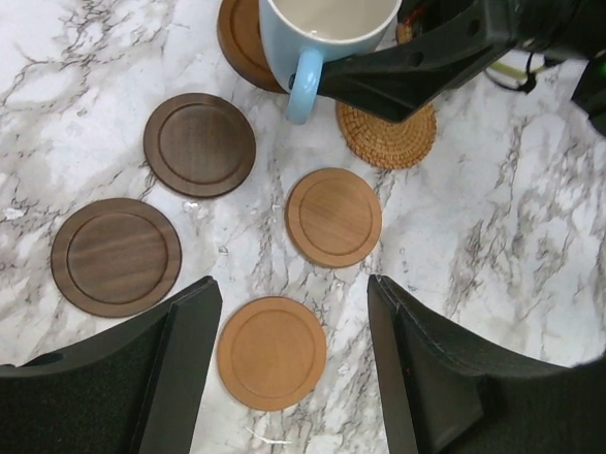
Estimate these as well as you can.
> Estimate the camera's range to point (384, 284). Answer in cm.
I'd estimate 12.9 centimeters.
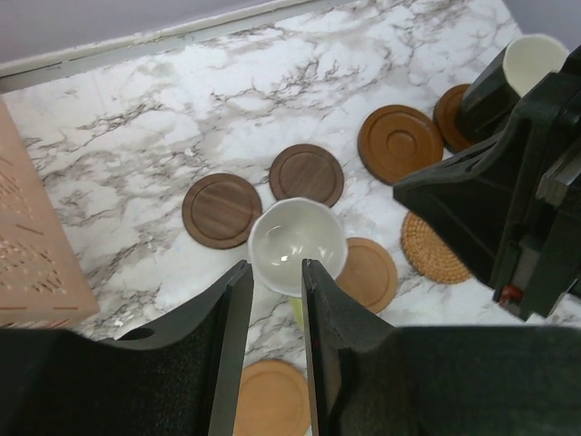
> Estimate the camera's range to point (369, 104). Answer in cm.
I'd estimate 46.5 centimeters.
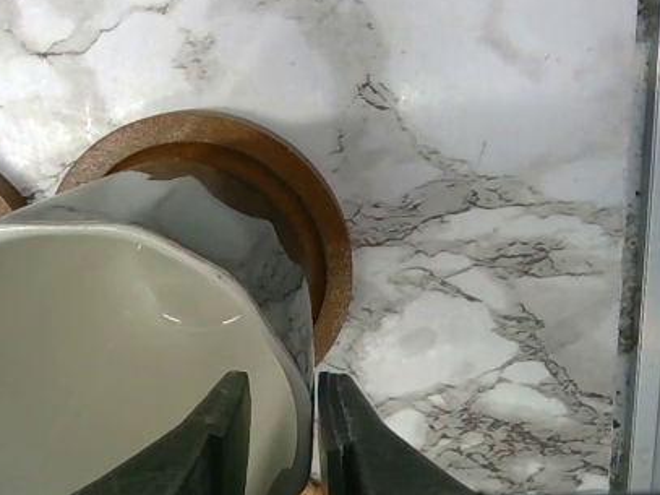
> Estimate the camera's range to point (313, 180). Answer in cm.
I'd estimate 21.4 centimeters.
